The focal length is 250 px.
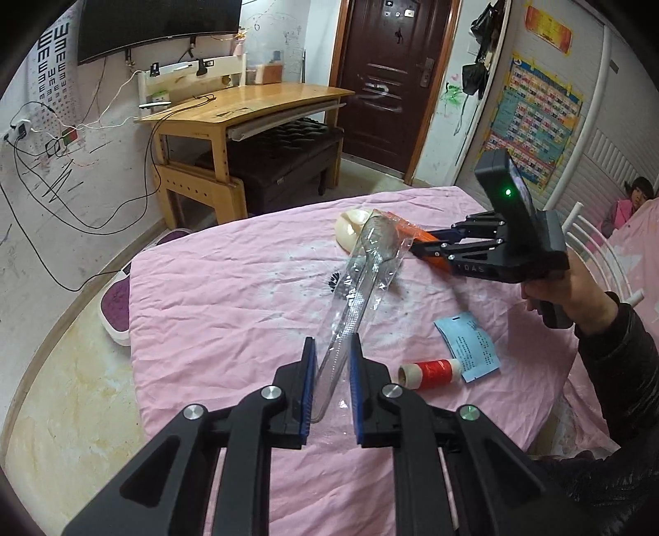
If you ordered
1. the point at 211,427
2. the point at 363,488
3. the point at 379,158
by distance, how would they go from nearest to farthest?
the point at 211,427 → the point at 363,488 → the point at 379,158

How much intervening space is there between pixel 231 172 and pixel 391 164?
155.5 cm

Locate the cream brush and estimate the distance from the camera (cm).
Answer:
[348,230], 28.8 cm

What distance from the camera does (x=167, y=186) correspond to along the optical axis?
102.0 cm

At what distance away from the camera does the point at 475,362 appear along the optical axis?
0.658 feet

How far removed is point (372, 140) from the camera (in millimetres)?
1938

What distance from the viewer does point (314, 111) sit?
108.1cm

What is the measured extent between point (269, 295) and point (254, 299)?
0.58 inches

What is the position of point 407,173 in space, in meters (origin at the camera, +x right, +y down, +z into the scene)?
(0.657, -0.913, 1.958)

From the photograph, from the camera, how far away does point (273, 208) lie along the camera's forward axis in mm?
1088

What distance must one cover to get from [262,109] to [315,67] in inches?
57.23

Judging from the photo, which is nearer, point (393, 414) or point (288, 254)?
point (393, 414)

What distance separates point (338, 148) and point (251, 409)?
1.68 m

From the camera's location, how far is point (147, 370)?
16.4cm

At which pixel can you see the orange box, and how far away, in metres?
(424, 239), 0.278 metres

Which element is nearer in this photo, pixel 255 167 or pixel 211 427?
pixel 211 427

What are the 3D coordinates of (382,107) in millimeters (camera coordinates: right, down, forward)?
(419, -1407, 1684)

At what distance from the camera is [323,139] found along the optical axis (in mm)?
1248

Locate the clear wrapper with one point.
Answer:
(363,280)

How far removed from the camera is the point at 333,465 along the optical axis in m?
0.14
